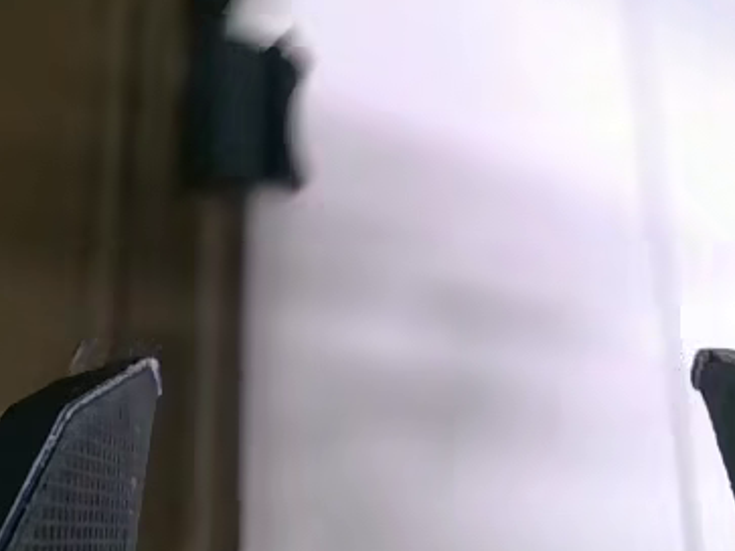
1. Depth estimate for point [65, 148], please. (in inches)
Roughly 5.8 in from the viewpoint.
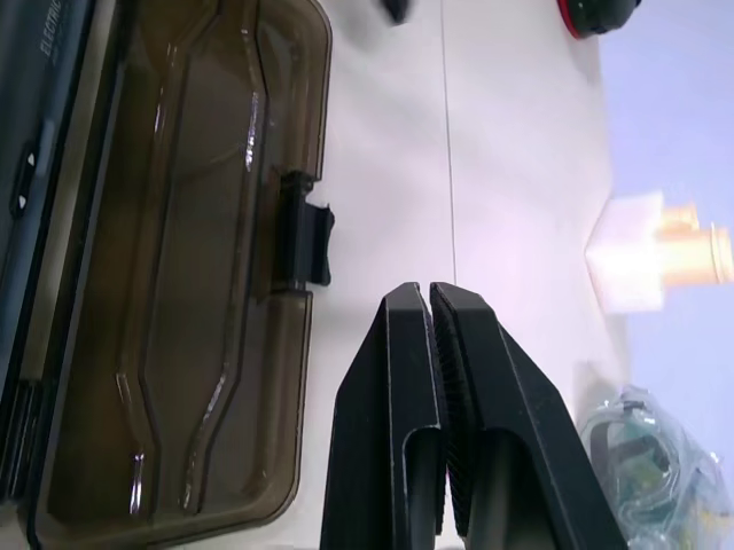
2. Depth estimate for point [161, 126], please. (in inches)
Roughly 6.0 in from the viewpoint.
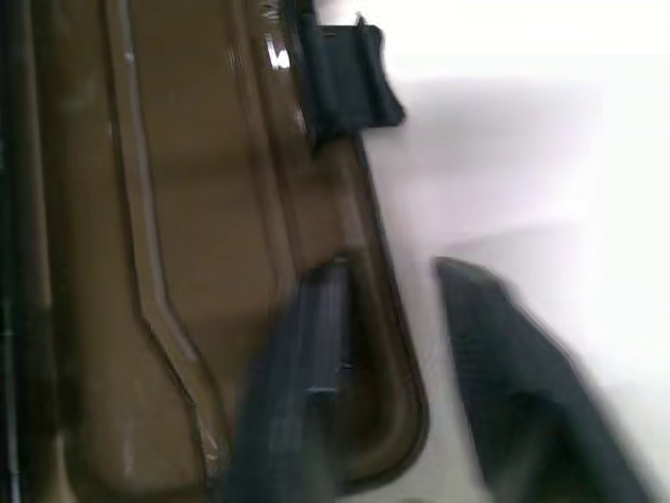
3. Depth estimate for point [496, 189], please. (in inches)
Roughly 4.4 in from the viewpoint.
